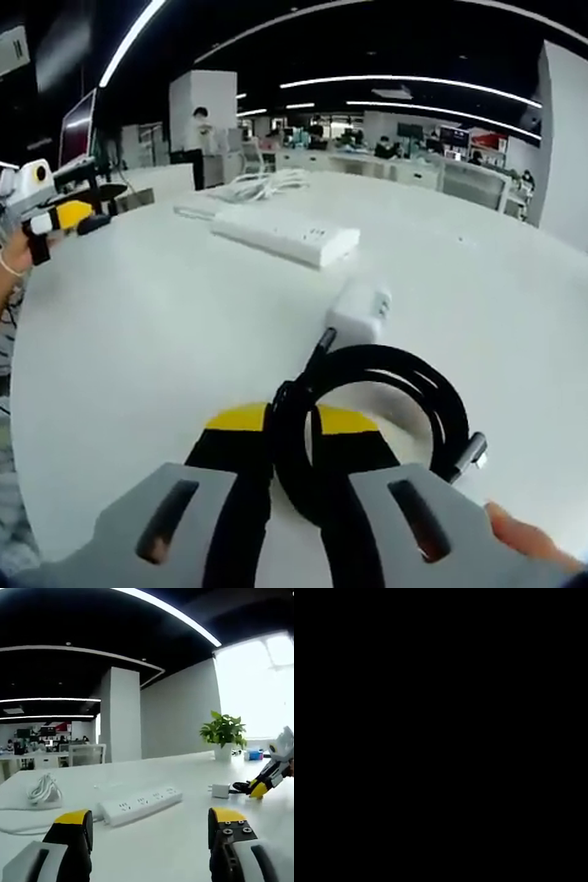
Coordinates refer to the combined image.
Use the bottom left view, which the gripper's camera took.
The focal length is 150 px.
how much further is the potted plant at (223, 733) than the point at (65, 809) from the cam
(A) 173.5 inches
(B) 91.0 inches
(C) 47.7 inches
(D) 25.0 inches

(D) 25.0 inches

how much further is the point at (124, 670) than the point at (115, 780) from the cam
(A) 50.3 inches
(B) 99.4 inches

(B) 99.4 inches

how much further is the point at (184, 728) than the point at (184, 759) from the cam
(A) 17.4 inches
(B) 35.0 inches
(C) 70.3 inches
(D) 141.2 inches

(C) 70.3 inches

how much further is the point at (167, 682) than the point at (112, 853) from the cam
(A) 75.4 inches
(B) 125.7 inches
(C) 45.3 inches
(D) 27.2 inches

(B) 125.7 inches

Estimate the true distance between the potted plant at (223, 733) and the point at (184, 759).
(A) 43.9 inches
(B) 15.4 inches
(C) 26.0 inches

(B) 15.4 inches

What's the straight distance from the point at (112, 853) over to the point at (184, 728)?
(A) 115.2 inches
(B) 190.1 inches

(A) 115.2 inches

